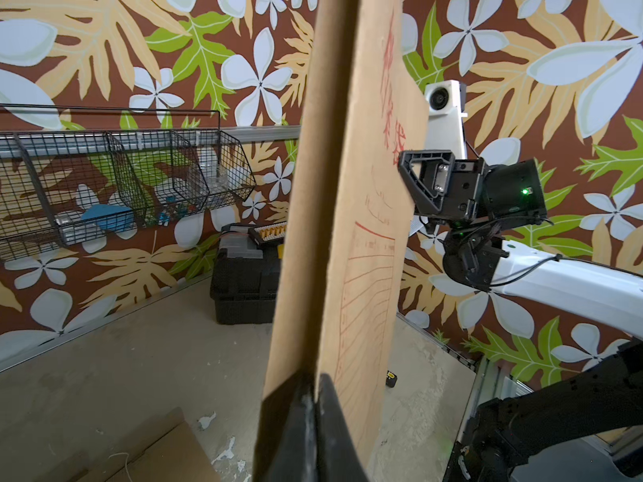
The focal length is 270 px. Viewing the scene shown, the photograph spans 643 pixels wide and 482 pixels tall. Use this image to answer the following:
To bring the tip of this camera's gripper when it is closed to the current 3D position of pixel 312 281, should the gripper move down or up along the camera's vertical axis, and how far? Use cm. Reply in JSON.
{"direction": "up", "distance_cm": 3.7}

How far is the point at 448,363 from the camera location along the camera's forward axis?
73.5 centimetres

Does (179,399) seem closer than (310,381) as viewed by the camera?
No

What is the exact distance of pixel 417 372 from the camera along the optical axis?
2.259 feet

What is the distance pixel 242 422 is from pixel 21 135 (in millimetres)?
567

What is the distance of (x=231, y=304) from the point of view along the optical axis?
629 millimetres

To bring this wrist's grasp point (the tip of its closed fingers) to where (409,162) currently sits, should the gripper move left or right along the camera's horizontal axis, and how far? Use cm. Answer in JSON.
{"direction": "right", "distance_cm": 8.3}

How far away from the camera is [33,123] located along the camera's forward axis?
0.41 m

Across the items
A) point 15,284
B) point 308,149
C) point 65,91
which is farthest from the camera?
point 15,284

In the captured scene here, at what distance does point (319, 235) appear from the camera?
3.45 inches

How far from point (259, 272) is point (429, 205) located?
16.63 inches

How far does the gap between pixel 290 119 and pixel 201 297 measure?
55.6cm

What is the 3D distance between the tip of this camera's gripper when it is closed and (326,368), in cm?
0.7

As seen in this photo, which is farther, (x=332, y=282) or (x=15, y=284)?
(x=15, y=284)

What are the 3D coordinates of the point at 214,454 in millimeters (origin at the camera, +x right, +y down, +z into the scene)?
(-185, 344, 467)

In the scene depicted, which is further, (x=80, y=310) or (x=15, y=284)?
(x=80, y=310)

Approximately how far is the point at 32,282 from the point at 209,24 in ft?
1.93

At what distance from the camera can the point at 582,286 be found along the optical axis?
12.72 inches

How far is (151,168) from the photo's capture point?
1.906ft

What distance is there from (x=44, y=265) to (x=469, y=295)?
3.186 feet

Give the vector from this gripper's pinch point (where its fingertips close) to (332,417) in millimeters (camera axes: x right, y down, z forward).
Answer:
(4, -4, -22)

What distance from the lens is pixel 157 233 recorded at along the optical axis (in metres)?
0.67

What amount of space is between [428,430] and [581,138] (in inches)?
24.36

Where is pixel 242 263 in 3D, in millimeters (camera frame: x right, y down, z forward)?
(-177, 47, 605)

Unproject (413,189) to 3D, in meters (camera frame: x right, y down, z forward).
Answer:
(0.091, -0.048, 0.271)

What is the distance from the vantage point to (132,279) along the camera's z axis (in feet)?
2.19

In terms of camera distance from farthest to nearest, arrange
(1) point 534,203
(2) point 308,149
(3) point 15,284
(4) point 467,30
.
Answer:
(4) point 467,30
(3) point 15,284
(1) point 534,203
(2) point 308,149
